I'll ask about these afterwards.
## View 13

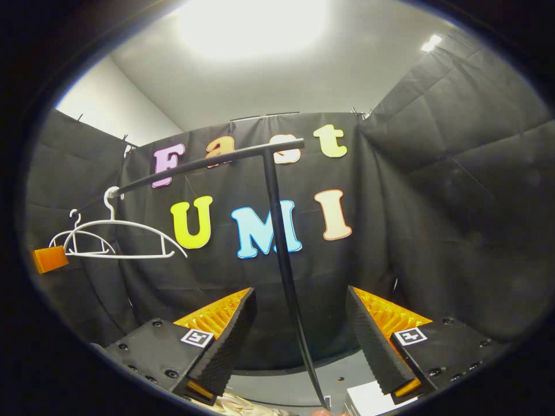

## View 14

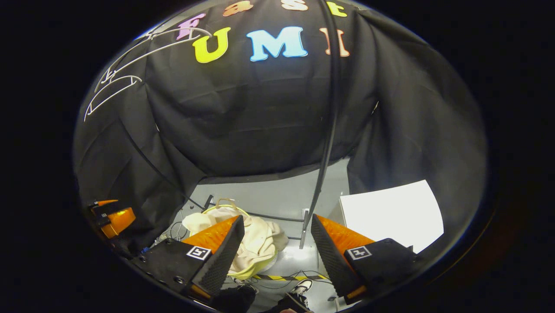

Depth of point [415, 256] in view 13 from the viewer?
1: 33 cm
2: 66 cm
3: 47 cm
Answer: 2
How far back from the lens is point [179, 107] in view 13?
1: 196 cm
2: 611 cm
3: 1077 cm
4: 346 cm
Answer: 1
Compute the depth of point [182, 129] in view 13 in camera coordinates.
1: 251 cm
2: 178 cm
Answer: 1
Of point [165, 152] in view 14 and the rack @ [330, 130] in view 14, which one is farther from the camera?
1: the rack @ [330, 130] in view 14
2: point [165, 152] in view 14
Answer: 2
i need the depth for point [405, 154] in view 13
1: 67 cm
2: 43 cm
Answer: 1
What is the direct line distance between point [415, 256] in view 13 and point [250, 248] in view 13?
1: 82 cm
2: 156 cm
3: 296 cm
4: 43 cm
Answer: 1
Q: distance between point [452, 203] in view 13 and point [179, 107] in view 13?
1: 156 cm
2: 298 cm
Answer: 2
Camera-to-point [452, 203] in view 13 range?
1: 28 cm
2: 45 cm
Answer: 2
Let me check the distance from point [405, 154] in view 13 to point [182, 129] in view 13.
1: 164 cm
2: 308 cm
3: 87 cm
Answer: 2
